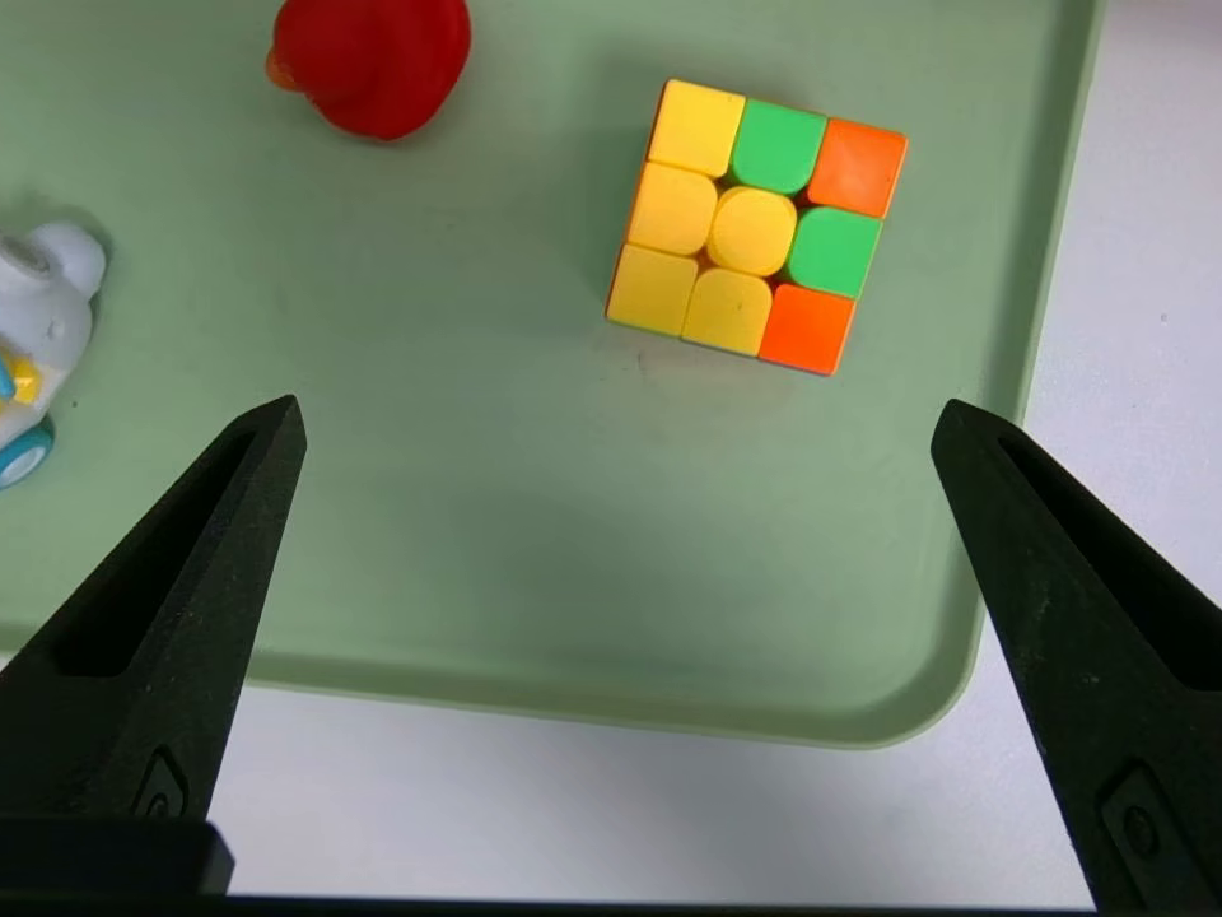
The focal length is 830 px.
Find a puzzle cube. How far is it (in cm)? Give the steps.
Location: (768, 176)
Opposite edges: (724, 349), (787, 108)
Span in the image = √((787 − 724)² + (349 − 108)²) = 249 px
Real span ≈ 5.4 cm
Distance = focal length × real span / span in the image = 830 × 5.4 / 249 = 18.0 cm
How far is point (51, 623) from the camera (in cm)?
7.7
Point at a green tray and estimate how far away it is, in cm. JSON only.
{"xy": [620, 536], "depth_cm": 26.1}
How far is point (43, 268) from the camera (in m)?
0.225
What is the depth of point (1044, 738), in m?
0.090
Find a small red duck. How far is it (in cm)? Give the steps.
Location: (371, 55)
Opposite edges: (266, 70), (461, 70)
Span in the image = 461 − 266 = 195 px
Real span ≈ 5.0 cm
Distance = focal length × real span / span in the image = 830 × 5.0 / 195 = 21.3 cm
